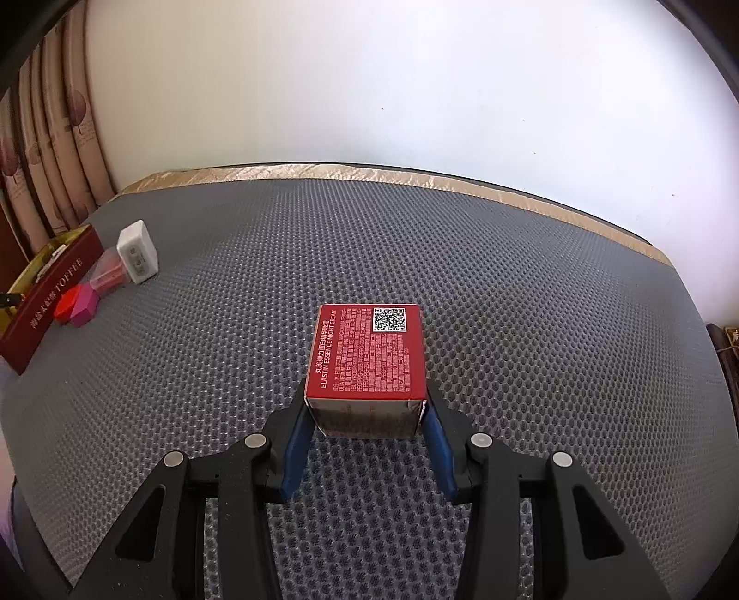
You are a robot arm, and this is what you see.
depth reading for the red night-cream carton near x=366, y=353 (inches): 4
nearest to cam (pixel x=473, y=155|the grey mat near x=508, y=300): grey mat near x=508, y=300
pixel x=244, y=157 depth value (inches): 18
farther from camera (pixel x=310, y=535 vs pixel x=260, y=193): pixel x=260, y=193
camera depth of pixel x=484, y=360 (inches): 6
